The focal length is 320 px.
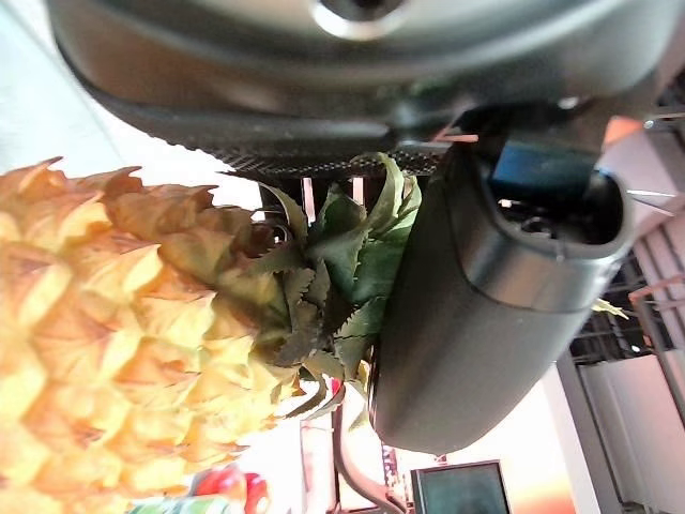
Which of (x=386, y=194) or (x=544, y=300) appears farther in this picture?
(x=386, y=194)

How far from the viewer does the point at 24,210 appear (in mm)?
75

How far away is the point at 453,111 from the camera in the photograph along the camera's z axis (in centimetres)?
5.5

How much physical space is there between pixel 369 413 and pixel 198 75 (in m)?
0.08

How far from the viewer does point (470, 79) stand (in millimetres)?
50

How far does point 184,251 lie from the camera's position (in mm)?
80

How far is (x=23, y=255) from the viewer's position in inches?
2.73

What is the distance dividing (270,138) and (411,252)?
0.119 ft

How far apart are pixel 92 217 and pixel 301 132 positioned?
5.7 cm

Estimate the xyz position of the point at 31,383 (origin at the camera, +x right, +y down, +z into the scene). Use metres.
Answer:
(-0.070, 0.024, 0.069)

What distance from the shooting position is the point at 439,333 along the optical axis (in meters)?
0.07

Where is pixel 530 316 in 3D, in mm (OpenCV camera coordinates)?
(30, 8, 55)

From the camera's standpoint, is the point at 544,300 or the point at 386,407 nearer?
the point at 544,300

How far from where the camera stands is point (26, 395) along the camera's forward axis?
0.07 metres

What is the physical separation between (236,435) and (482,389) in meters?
0.06

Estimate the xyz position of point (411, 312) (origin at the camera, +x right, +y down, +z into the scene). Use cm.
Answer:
(1.2, 0.9, 7.0)

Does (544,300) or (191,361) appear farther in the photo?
(191,361)

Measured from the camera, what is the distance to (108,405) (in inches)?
3.01

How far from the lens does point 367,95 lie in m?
0.06

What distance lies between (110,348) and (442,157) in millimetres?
85
